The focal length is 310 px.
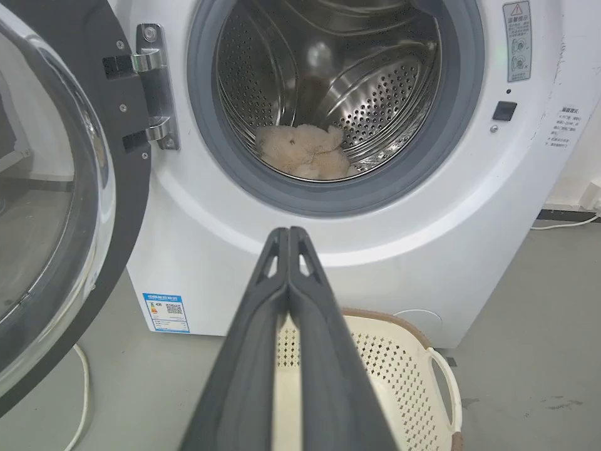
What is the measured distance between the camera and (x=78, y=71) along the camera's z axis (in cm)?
24.8

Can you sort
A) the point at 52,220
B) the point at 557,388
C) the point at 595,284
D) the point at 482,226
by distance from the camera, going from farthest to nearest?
1. the point at 595,284
2. the point at 557,388
3. the point at 482,226
4. the point at 52,220

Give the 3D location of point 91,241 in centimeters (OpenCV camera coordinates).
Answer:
(-16.9, 1.3, 24.2)

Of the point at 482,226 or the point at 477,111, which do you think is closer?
the point at 477,111

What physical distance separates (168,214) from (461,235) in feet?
1.38

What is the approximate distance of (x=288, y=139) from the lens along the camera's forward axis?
0.57 m

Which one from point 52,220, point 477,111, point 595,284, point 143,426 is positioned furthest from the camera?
point 595,284

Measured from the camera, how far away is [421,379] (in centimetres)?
47.3

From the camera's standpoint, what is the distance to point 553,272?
844 millimetres

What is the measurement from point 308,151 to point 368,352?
380 mm

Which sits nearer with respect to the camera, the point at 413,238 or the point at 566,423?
the point at 413,238

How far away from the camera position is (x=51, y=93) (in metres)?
0.19

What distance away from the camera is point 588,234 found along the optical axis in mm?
997

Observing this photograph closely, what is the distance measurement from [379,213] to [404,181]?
0.06 meters

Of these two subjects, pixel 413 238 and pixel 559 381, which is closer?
pixel 413 238

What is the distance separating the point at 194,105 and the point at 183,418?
0.49m

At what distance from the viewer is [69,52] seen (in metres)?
0.24

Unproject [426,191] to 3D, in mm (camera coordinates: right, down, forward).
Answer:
(173, -47, 424)

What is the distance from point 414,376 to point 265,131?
497 millimetres

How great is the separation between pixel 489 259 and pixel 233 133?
42.3cm

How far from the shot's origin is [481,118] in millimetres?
365

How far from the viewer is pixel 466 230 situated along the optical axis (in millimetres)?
435

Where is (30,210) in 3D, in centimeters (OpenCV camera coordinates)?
(-24.5, -1.3, 26.8)
